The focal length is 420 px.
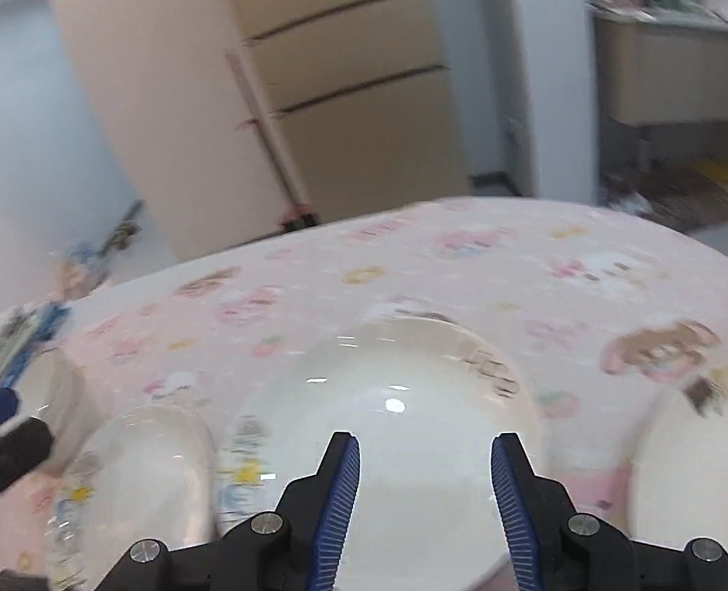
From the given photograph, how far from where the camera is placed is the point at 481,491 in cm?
22.0

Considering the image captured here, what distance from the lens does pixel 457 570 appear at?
0.623 ft

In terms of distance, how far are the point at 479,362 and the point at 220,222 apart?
73.62 inches

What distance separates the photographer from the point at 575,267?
33.3cm

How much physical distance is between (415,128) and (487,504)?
45.92 inches

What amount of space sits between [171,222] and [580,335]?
2.019 metres

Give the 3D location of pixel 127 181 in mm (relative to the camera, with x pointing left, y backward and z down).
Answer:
(2193, -3344, -1071)

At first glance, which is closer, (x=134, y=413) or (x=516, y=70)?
(x=134, y=413)

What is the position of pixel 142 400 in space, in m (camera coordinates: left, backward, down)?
(0.231, -0.381, 0.100)

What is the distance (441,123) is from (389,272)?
0.949m

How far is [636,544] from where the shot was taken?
6.0 cm

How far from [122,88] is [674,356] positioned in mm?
2026

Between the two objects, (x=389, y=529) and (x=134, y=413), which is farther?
(x=134, y=413)

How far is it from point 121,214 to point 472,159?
2.987 m

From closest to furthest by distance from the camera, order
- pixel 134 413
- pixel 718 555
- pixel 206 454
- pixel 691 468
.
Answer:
pixel 718 555, pixel 691 468, pixel 206 454, pixel 134 413

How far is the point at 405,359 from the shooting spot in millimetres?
305

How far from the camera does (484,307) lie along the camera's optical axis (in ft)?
1.087

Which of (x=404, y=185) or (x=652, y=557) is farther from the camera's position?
(x=404, y=185)

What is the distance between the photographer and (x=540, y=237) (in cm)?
37.6

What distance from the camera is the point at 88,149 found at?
9.220 feet

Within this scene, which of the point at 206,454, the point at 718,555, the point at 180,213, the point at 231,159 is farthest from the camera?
the point at 180,213

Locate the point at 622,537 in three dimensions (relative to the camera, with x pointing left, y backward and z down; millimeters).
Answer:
(-48, -60, 46)

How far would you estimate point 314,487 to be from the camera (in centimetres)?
8.9
